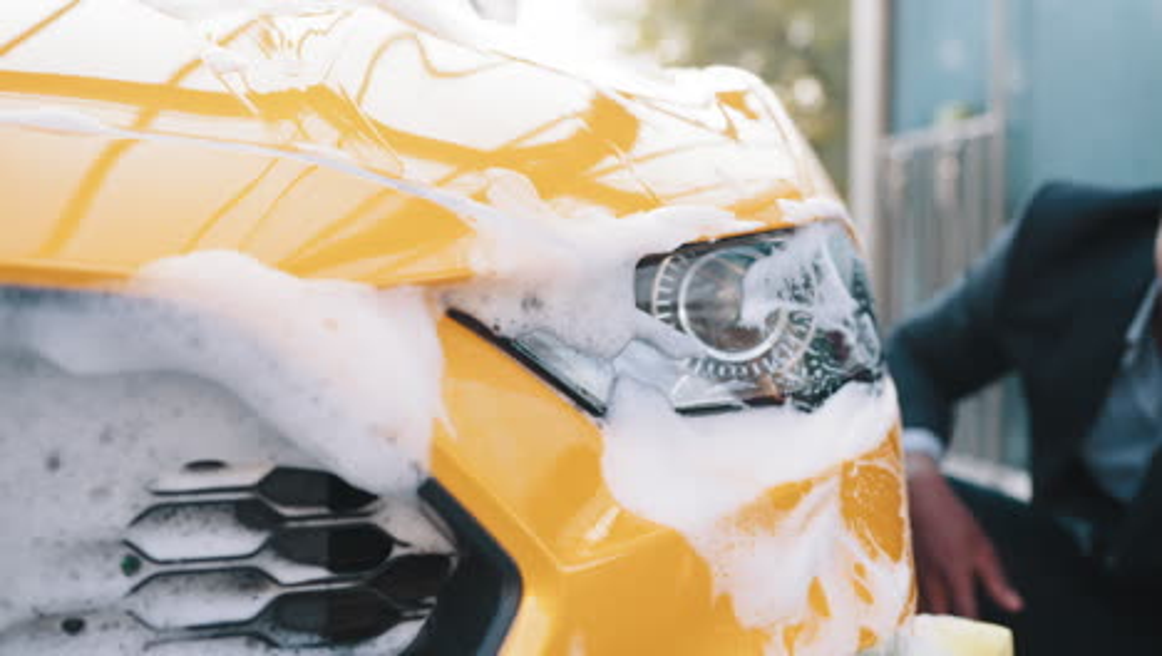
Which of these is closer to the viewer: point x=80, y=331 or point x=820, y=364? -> point x=80, y=331
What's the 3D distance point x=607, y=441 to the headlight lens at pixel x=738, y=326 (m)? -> approximately 0.22 metres
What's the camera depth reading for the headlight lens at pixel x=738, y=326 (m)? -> approximately 1.87 metres
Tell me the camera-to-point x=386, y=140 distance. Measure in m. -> approximately 1.77 metres
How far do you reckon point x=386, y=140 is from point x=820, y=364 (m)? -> approximately 0.56 metres
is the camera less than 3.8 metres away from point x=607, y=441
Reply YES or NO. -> YES
